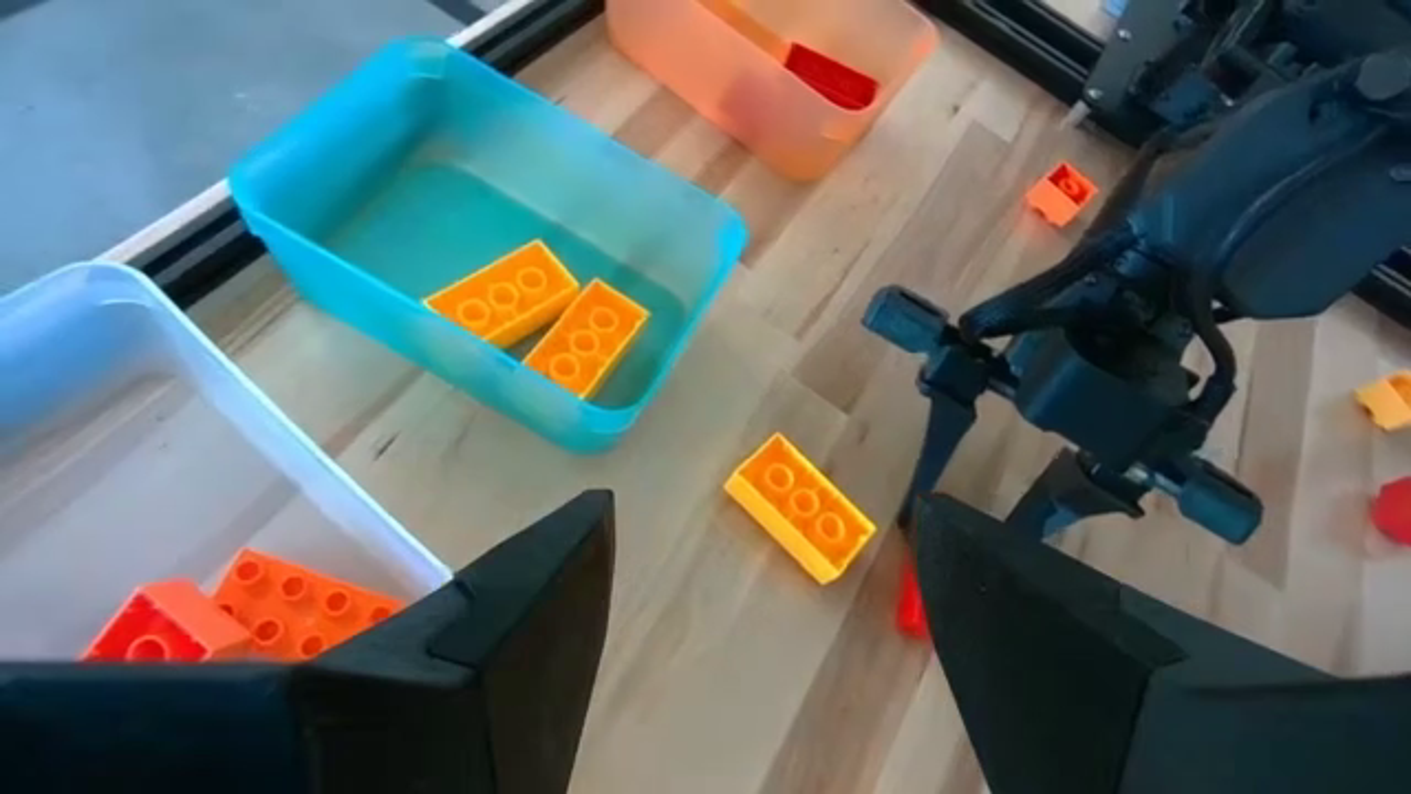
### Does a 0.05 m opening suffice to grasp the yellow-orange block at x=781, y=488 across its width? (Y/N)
Y

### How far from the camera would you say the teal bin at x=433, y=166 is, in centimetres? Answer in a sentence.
From the lens, the teal bin at x=433, y=166 is about 38 cm away.

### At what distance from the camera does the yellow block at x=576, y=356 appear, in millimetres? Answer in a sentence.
Relative to the camera, the yellow block at x=576, y=356 sits at a depth of 329 mm.

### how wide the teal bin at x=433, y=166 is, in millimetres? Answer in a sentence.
Width-wise, the teal bin at x=433, y=166 comes in at 136 mm.

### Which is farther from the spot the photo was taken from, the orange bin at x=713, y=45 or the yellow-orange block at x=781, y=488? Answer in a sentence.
Of the two, the orange bin at x=713, y=45 and the yellow-orange block at x=781, y=488, the farther is the orange bin.

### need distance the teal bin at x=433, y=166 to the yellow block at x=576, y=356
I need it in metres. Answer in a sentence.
A straight line from the teal bin at x=433, y=166 to the yellow block at x=576, y=356 would be 0.14 m long.

